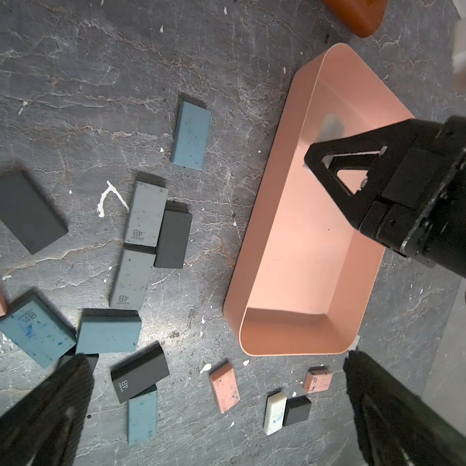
The longest measurement of the light blue eraser seen at x=30, y=324 is around 4 cm.
A string stretched from the salmon-pink storage box seen at x=307, y=264 to the light blue eraser seen at x=30, y=324 would measure 26 cm.
Of the black eraser seen at x=12, y=196 and the white eraser seen at x=276, y=400, the more distant from the viewpoint is the white eraser.
The camera sees the light blue eraser seen at x=30, y=324 at a depth of 17 cm.
